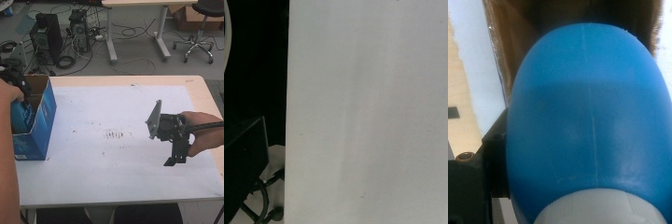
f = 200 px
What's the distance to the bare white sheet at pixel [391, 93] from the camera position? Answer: From the lens, the bare white sheet at pixel [391, 93] is about 23.2 cm away.
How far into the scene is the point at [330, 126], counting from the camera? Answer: The distance from the camera to the point at [330, 126] is 24.5 cm.
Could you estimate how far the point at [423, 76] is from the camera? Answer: The image puts the point at [423, 76] at a depth of 22.6 cm.
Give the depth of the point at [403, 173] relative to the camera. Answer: The depth of the point at [403, 173] is 24.3 cm.
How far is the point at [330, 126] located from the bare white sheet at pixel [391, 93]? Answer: The bare white sheet at pixel [391, 93] lies at a distance from the point at [330, 126] of about 8.2 cm.
